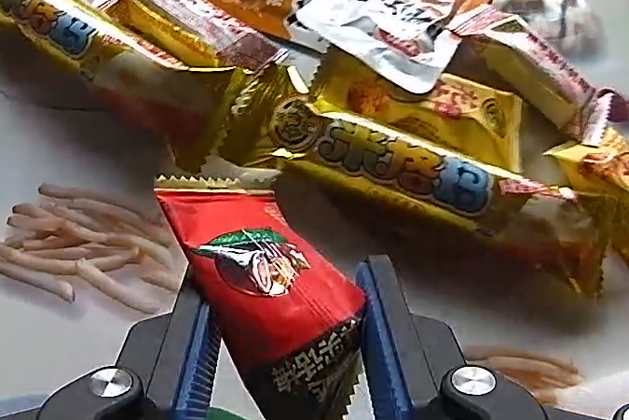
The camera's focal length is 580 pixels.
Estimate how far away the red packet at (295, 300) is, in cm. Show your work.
Physical size ≈ 2.5 cm
Opposite edges: (222, 337), (343, 276)
Apparent size = √((343 - 222)² + (337 - 276)²) = 136 px
Distance from the camera = focal length · physical size / apparent size = 580 · 2.5 / 136 = 10.7 cm
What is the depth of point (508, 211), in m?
0.167
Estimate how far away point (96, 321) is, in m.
0.154
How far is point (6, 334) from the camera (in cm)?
14.7
